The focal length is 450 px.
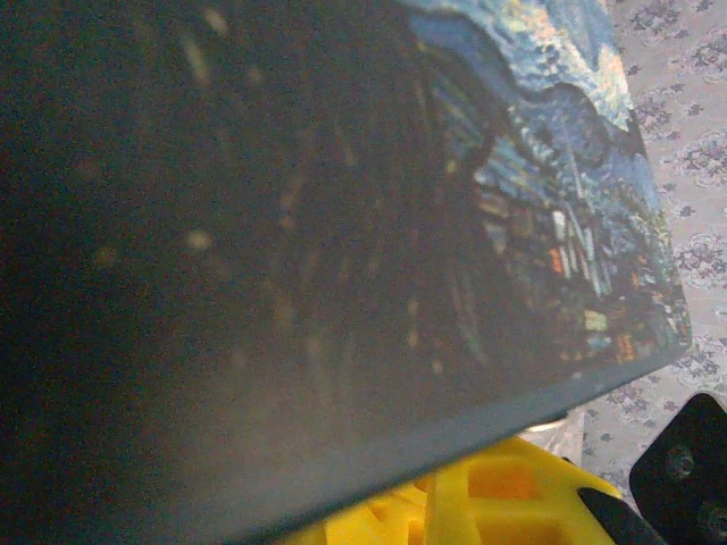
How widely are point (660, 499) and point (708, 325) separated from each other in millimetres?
487

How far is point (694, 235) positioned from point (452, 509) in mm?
589

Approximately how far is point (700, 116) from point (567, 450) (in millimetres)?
408

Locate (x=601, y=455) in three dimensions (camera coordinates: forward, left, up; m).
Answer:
(0.576, -0.303, -0.239)

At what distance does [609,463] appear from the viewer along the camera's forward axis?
1.871 feet

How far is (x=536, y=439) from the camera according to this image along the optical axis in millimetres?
395

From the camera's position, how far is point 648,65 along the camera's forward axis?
1.759ft

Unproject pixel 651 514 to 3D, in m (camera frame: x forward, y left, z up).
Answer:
(0.128, -0.082, -0.070)

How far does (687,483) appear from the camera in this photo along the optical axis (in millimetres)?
120

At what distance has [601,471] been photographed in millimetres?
576

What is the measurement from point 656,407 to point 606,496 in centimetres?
59.1

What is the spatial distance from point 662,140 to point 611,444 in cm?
38.5

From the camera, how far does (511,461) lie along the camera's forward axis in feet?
0.227

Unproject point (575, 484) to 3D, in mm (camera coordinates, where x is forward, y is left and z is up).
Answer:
(64, -30, -30)

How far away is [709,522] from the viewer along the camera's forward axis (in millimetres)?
112

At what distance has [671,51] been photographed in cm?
52.0

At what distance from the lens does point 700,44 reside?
0.504 m
